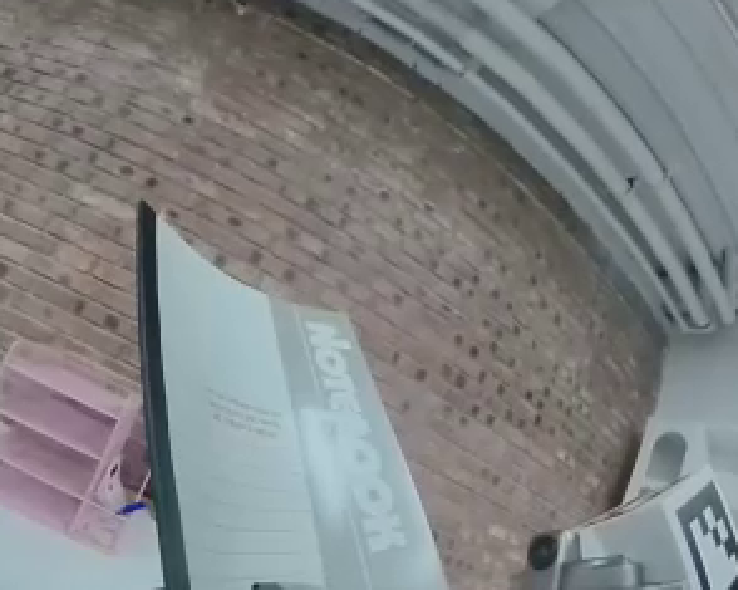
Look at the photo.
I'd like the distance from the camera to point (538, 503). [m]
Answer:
1.50 m
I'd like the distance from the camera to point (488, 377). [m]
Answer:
1.41 m
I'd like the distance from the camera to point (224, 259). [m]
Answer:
1.01 m
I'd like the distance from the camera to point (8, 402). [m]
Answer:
0.40 m
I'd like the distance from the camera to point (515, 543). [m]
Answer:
1.42 m
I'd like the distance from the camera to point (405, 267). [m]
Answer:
1.30 m
